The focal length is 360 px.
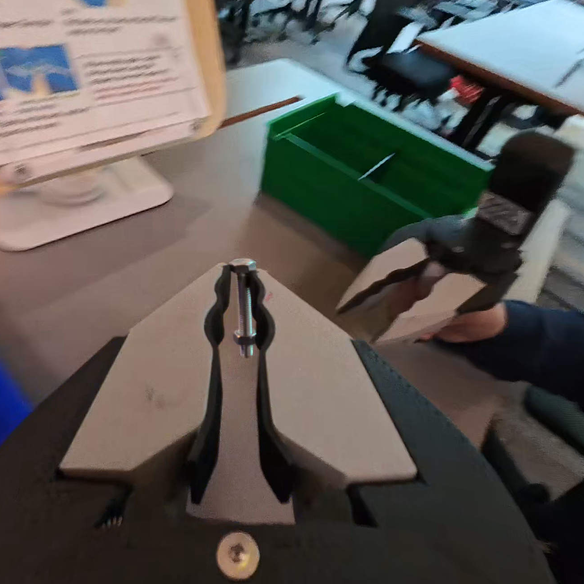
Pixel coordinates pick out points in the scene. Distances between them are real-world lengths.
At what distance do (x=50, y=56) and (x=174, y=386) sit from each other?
358 millimetres

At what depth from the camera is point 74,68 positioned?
1.005ft

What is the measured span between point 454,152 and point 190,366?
620mm

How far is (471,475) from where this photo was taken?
0.223ft

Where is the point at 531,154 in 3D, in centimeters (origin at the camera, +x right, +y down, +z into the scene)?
(15.7, -9.2, 27.5)

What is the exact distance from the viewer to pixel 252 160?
62.3cm

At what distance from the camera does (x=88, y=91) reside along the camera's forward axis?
31.8cm

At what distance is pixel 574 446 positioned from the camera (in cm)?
53.8

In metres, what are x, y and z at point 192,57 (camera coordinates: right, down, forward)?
(-0.115, -0.261, 0.401)

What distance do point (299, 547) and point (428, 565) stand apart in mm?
17

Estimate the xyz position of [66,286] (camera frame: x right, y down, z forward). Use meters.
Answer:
(-0.244, -0.005, 0.355)

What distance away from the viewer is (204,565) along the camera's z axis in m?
0.046

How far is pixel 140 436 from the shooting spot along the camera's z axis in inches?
2.57

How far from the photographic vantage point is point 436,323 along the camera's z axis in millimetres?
278

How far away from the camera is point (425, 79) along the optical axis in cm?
214.3
